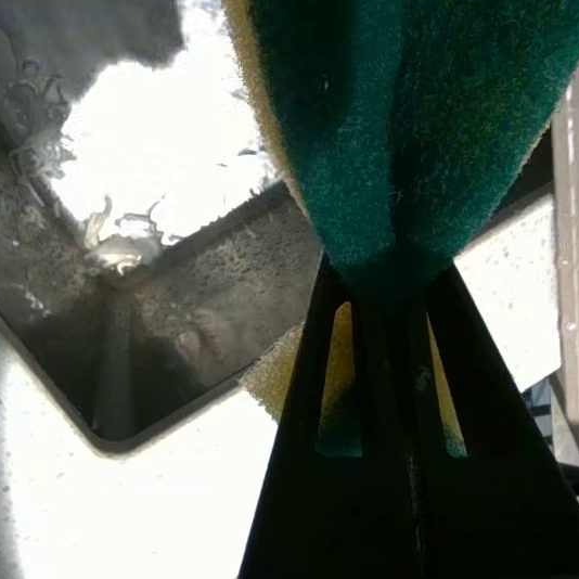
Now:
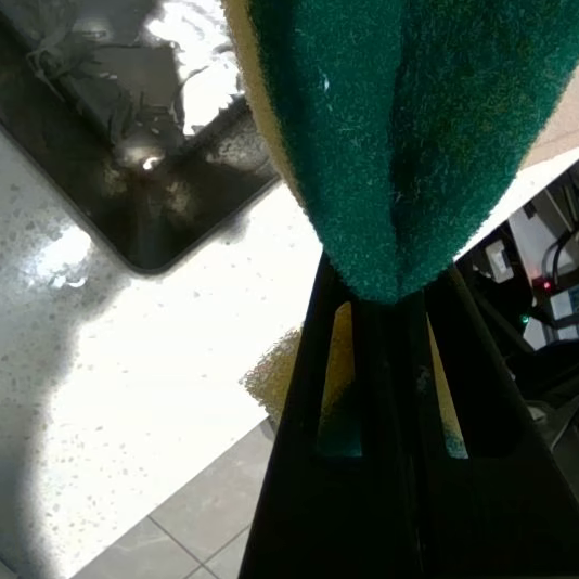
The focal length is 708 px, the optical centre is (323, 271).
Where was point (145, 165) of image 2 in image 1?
[119, 270]
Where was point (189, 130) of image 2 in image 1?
[168, 241]
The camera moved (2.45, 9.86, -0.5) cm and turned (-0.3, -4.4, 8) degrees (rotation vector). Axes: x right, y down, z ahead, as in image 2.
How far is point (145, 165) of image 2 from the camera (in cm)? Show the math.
Match in image 1: (119, 270)
Lens distortion: small
Without the rotation = (119, 270) rotated by (0.3, 4.4, -8) degrees = (178, 290)
Shift in y = 290 - 165 = 125 px
Pixels from centre = 290 - 271 = 19 px
Depth = (focal length · move down - pixels from centre · move ahead) / shift = (708 · 9.86 - 19 · (-0.5)) / 125 = (6980.88 - (-9.5)) / 125 = 6990.38 / 125 = 55.9 cm
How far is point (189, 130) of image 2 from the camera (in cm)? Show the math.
Match in image 1: (168, 241)
Lens distortion: small
Without the rotation = (168, 241) rotated by (0.3, 4.4, -8) degrees = (221, 256)
Shift in y = 256 - 130 = 126 px
Pixels from centre = 256 - 271 = -15 px
Depth = (focal length · move down - pixels from centre · move ahead) / shift = (708 · 9.86 - (-15) · (-0.5)) / 126 = (6980.88 - 7.5) / 126 = 6973.38 / 126 = 55.3 cm
